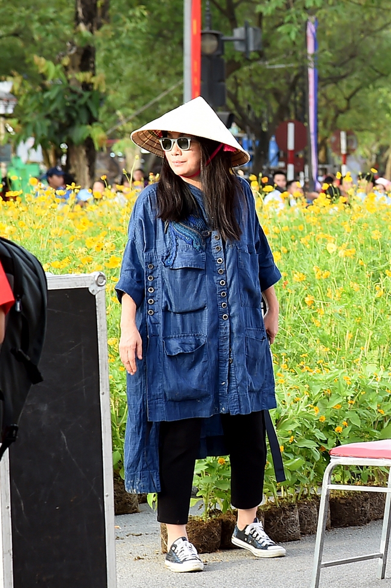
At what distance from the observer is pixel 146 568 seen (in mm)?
7474

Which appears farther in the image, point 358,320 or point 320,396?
point 358,320

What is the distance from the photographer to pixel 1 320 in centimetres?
395

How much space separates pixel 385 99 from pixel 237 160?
59858mm

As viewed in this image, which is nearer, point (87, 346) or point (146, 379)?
point (87, 346)

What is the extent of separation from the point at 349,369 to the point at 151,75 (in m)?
40.8

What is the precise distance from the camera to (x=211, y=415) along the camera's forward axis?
23.1 ft

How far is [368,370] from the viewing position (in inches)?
365

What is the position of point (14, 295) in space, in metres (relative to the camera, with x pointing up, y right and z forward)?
(0.00, -0.41, 4.11)

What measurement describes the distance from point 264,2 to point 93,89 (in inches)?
726

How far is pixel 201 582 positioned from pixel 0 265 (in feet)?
11.0

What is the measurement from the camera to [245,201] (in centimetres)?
740

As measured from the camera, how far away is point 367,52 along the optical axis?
5802cm

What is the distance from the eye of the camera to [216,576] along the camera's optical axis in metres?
7.24

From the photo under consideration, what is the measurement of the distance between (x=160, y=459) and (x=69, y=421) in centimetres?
181

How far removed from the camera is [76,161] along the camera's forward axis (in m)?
26.8

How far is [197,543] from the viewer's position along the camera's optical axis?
776cm

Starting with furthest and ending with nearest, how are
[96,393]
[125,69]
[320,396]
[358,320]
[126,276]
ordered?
1. [125,69]
2. [358,320]
3. [320,396]
4. [126,276]
5. [96,393]

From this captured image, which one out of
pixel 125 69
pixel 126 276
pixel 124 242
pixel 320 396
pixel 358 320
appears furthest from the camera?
pixel 125 69

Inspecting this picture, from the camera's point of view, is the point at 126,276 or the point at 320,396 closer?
the point at 126,276

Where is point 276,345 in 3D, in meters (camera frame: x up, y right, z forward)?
(-0.33, 0.52, 11.71)

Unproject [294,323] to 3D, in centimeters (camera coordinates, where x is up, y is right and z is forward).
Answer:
(-20, 65, 1199)

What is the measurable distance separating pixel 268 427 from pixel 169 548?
2.18 ft
